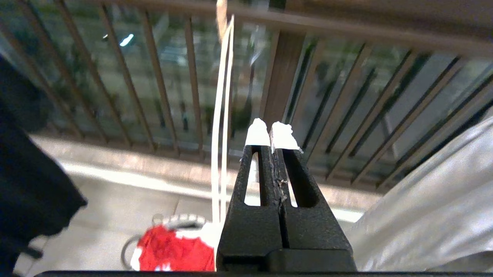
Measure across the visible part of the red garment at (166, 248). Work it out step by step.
True size: about 27.0 cm
Edges: (141, 248), (212, 248)
Size in the image = 212 - 141 = 71 px
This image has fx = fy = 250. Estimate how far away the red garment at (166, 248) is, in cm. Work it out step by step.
Depth = focal length * true size / size in the image = 250 * 27.0 / 71 = 95.1 cm
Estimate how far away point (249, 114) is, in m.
1.01
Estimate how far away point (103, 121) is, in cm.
120.6
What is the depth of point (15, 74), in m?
0.58
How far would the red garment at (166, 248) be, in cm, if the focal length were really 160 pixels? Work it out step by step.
Depth = focal length * true size / size in the image = 160 * 27.0 / 71 = 60.8 cm
